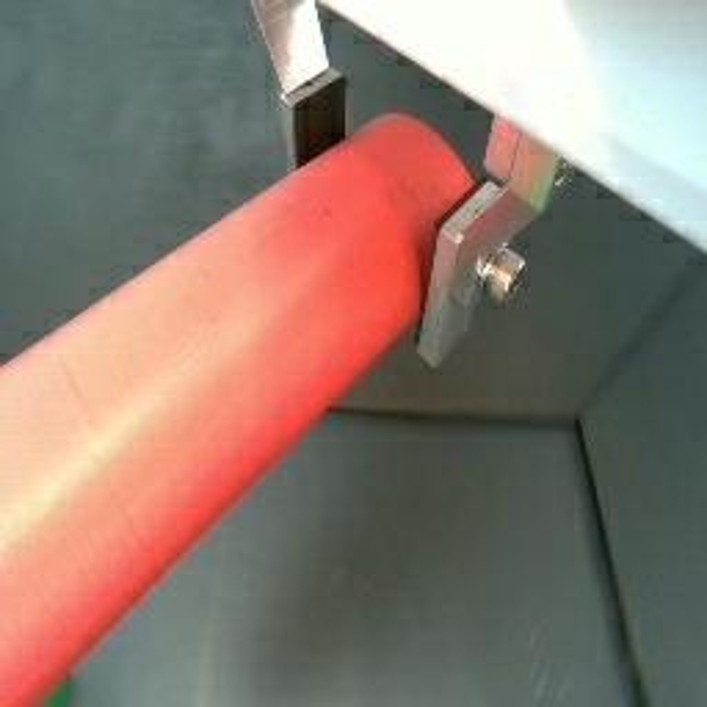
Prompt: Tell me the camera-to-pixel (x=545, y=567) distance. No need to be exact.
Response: 11 inches

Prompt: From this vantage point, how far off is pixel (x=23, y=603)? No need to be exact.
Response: 3 inches

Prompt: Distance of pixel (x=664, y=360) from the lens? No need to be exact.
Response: 11 inches

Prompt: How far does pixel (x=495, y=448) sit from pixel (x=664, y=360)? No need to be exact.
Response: 5 inches

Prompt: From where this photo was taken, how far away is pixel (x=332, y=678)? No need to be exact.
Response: 10 inches

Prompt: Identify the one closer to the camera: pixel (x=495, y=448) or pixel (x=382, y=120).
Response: Pixel (x=382, y=120)

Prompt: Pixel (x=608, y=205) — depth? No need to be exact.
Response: 11 inches

